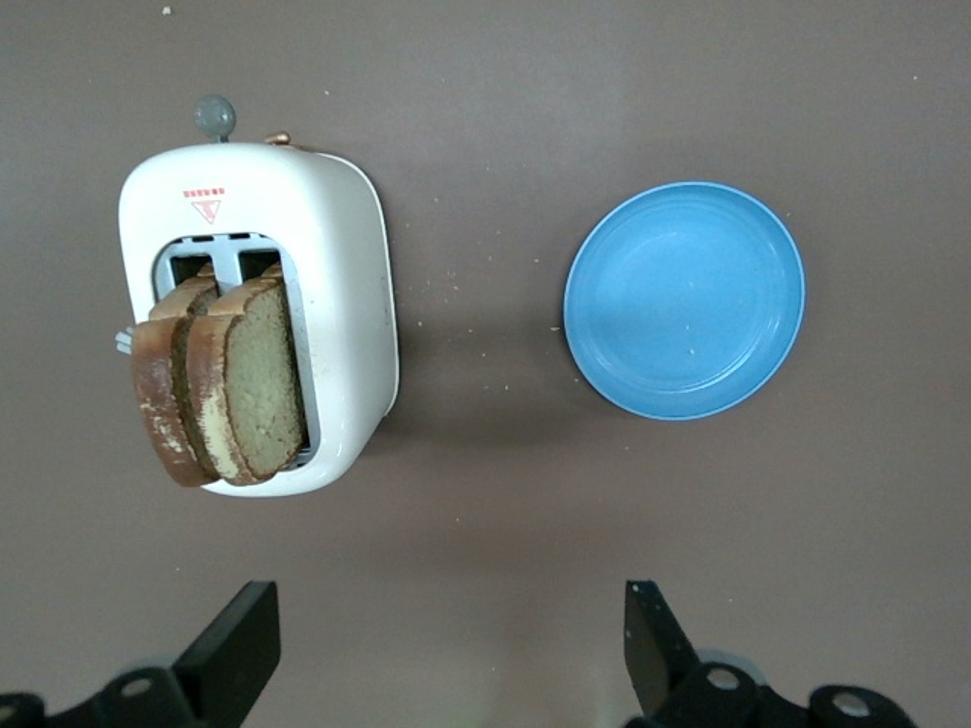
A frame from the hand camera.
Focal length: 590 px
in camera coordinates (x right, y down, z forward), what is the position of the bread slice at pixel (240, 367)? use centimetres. [-12.9, -0.1, 30.3]
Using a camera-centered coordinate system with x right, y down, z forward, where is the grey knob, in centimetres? [-15.9, -15.0, 33.5]
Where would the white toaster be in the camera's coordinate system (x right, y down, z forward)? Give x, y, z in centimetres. [-14.6, -9.4, 33.3]
